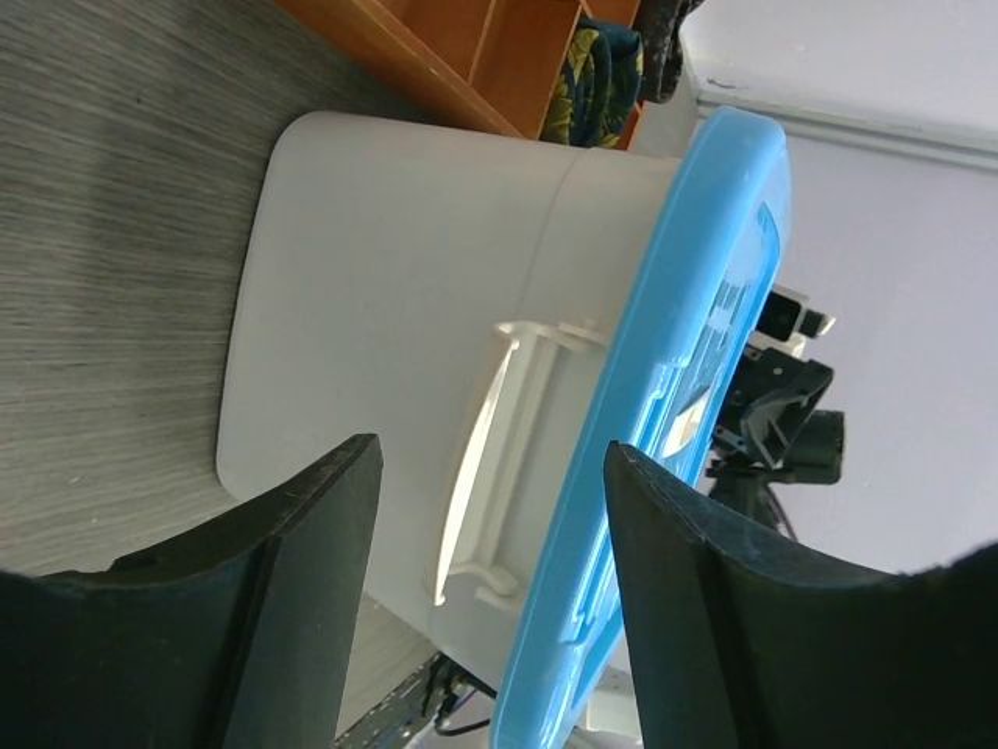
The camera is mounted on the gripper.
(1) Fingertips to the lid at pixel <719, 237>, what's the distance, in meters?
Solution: 0.079 meters
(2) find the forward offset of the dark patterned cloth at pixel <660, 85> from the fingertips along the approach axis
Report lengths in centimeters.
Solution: 34.8 centimeters
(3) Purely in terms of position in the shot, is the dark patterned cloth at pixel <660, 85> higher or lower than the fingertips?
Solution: higher
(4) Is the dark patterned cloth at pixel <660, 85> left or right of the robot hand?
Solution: right
